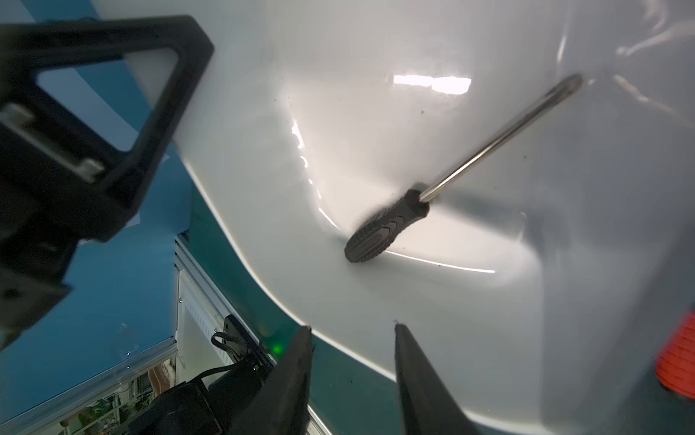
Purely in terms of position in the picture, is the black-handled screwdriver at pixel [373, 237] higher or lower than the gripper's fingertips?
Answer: Higher
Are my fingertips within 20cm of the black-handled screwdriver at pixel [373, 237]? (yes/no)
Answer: Yes
